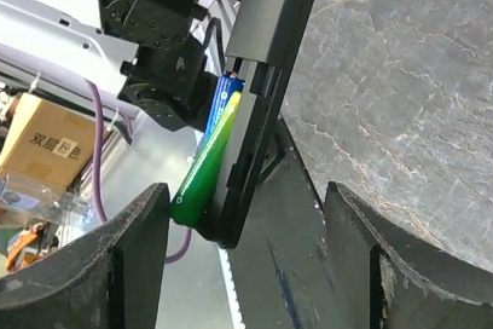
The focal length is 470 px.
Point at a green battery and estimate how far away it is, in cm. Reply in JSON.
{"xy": [191, 200], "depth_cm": 14.0}
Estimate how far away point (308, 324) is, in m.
0.345
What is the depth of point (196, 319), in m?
0.459
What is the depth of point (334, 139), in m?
0.406
